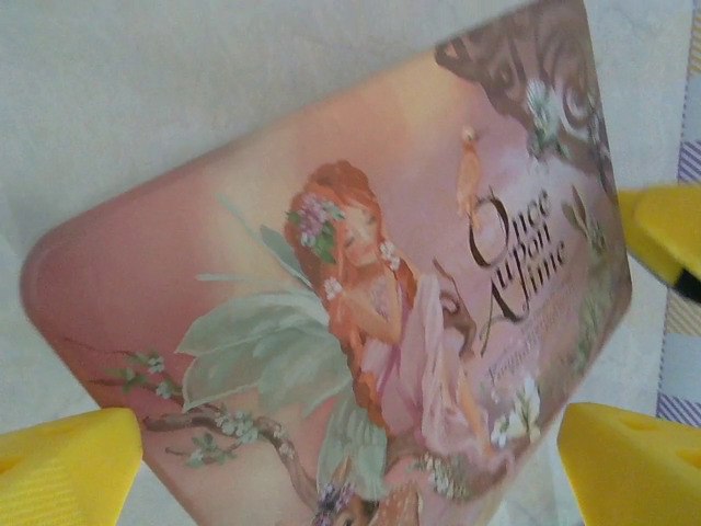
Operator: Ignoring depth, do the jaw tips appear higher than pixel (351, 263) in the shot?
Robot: no
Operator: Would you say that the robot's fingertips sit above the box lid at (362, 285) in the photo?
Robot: no
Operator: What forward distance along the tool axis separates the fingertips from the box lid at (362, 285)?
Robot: 1.7 in
